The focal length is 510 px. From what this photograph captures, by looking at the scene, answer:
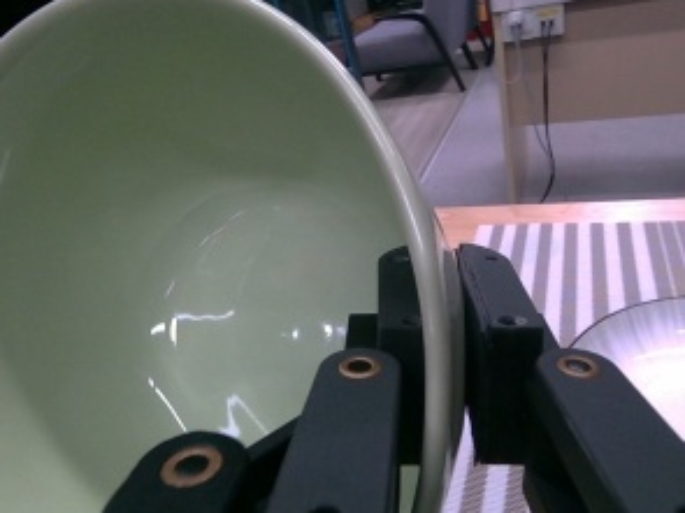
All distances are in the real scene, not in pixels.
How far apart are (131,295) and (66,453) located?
0.05m

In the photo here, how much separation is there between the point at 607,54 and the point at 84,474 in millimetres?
1566

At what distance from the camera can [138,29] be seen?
121 millimetres

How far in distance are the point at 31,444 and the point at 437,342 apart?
15.7 cm

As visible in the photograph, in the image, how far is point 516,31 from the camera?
4.582 ft

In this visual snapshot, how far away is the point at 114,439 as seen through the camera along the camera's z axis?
0.17m

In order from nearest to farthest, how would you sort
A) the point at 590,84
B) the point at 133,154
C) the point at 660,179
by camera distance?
the point at 133,154 → the point at 590,84 → the point at 660,179

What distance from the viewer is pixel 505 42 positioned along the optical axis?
142.5 centimetres

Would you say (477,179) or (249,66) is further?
(477,179)

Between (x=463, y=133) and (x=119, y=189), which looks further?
(x=463, y=133)

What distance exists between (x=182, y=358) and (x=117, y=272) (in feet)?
0.12

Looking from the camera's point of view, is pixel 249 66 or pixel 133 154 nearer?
pixel 249 66

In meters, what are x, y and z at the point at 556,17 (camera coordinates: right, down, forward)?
(0.594, -0.666, 1.341)

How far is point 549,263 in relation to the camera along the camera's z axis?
41.4 centimetres

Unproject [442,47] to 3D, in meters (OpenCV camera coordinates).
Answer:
(0.623, -1.297, 3.076)

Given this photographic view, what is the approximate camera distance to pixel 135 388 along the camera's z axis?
0.18 metres

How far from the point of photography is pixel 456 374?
0.08m

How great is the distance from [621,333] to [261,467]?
0.29m

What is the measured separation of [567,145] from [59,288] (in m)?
2.27

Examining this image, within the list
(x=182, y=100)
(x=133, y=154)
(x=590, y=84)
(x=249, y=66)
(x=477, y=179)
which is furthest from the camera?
(x=477, y=179)

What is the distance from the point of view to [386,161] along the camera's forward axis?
0.08 meters

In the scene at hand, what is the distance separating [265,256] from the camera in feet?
0.57

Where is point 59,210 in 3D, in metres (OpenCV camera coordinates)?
(-0.093, -0.015, 0.178)
